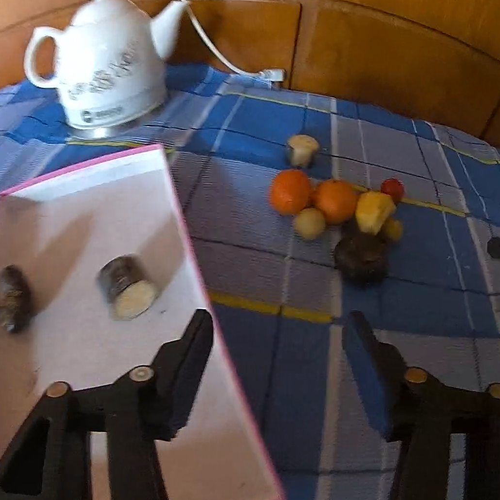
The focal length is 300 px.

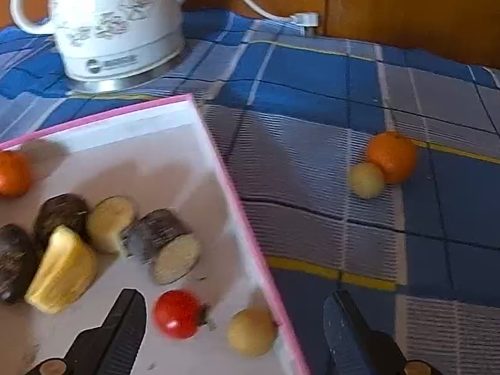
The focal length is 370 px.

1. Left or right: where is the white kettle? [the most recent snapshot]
Left
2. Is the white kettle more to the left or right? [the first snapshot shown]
Left
